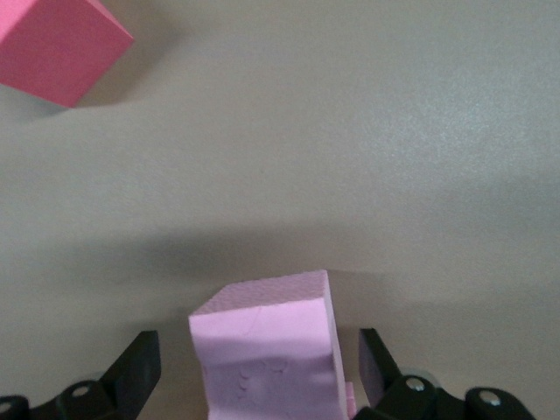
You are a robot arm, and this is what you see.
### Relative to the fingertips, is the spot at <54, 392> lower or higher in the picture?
lower

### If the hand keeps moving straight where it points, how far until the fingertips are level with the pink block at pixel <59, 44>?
about 1.1 inches

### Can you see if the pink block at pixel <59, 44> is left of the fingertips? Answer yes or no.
yes

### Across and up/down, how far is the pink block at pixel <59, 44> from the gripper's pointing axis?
4.1 inches to the left, 5.7 inches up

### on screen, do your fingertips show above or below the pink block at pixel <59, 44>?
below

